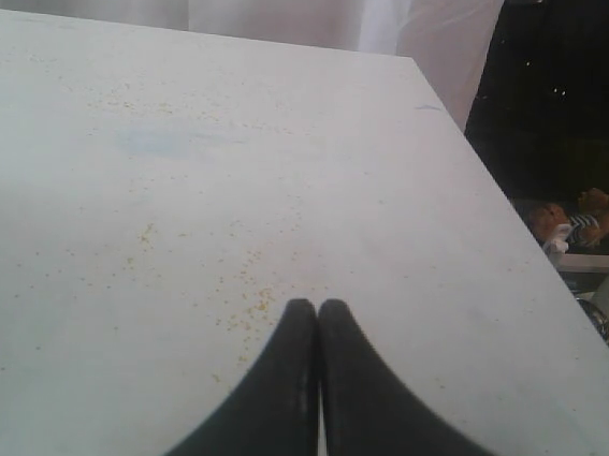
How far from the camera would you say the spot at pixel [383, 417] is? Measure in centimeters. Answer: 7.3 cm
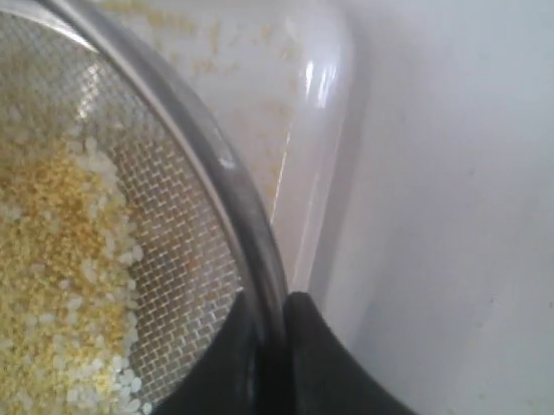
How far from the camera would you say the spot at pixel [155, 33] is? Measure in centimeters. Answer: 17.8 cm
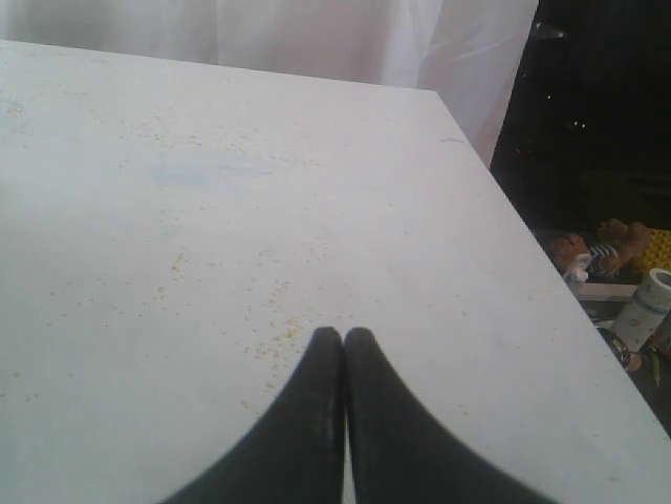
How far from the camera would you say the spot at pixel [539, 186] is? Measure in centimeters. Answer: 220.0 cm
